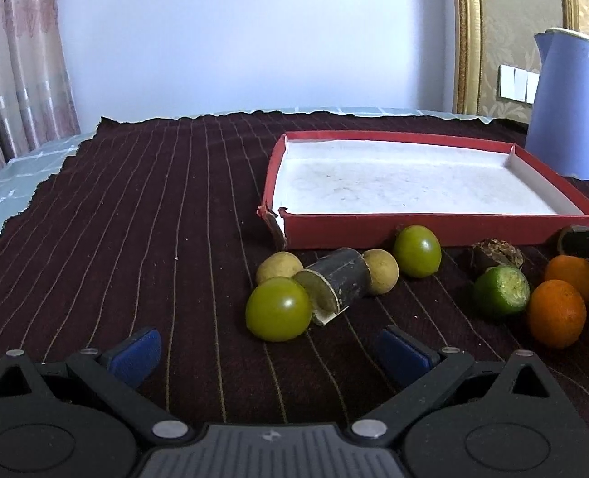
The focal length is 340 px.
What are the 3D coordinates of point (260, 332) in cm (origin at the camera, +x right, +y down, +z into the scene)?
(-1.7, 4.6, 16.5)

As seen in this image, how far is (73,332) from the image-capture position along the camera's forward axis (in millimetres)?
167

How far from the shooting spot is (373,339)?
17.1 cm

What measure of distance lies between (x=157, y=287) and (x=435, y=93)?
36.05 inches

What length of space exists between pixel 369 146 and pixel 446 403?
1.120ft

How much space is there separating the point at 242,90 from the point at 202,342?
87.7 centimetres

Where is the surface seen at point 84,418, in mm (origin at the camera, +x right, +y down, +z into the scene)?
(-43, 38, 53)

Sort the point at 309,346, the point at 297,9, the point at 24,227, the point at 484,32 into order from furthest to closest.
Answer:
the point at 297,9 → the point at 484,32 → the point at 24,227 → the point at 309,346

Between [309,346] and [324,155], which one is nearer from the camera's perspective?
[309,346]

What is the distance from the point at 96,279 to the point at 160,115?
88.7 cm

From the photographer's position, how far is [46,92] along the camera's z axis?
33.14 inches

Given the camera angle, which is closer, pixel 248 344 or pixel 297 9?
pixel 248 344

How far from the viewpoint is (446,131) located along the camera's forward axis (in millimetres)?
520

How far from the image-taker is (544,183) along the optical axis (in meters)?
0.313

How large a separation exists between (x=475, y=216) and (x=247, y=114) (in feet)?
1.623

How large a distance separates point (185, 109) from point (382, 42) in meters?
0.601

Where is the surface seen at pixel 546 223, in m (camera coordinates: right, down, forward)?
(0.207, -0.014, 0.222)

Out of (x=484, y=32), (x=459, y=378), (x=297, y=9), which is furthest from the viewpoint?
(x=297, y=9)

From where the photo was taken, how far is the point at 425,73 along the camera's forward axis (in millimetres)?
811

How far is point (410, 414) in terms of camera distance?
0.064 meters

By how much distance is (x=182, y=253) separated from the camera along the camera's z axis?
0.785 feet

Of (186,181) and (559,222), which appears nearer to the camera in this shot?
(559,222)

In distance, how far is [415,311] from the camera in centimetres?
18.8
